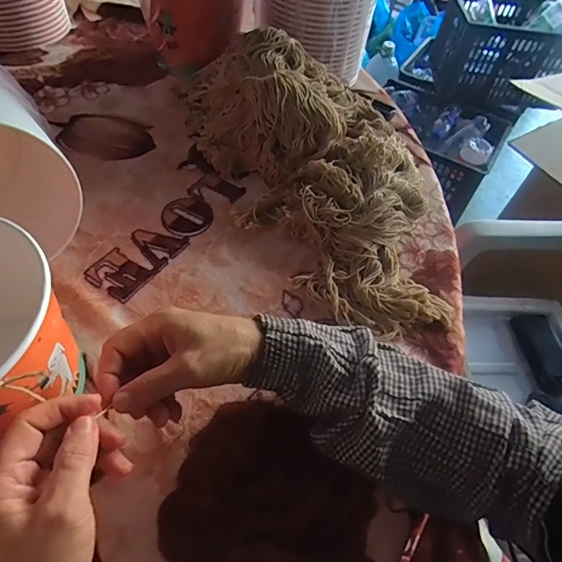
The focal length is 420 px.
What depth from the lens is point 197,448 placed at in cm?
34.1

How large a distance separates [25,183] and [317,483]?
16.62 inches

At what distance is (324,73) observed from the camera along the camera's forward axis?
0.528m

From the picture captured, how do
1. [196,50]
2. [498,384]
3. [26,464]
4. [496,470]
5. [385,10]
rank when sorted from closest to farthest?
1. [26,464]
2. [496,470]
3. [196,50]
4. [498,384]
5. [385,10]

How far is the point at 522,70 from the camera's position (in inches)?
54.25

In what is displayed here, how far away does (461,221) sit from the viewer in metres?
1.651

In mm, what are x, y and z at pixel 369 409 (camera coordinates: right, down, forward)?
(62, 91, 293)

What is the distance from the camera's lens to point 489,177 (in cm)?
168.6

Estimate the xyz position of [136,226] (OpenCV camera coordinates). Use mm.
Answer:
(-164, -62, 471)

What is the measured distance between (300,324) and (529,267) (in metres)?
1.022

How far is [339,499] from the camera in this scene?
1.062ft

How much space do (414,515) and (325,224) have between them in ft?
0.932

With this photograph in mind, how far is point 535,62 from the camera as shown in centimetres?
133.4

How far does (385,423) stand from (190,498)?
160 mm

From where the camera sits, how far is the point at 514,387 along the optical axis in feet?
2.514

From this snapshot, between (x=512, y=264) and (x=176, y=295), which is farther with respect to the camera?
(x=512, y=264)

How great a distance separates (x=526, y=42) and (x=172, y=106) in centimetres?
125.3

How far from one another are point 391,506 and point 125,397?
22.1cm

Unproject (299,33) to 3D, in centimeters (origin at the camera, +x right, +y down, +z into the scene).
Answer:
(2.5, -34.0, 57.0)

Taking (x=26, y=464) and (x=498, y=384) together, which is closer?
(x=26, y=464)

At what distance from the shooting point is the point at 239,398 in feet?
1.206

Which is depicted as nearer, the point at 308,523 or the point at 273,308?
the point at 308,523

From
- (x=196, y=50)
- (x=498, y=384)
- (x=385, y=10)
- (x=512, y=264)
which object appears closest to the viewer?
(x=196, y=50)
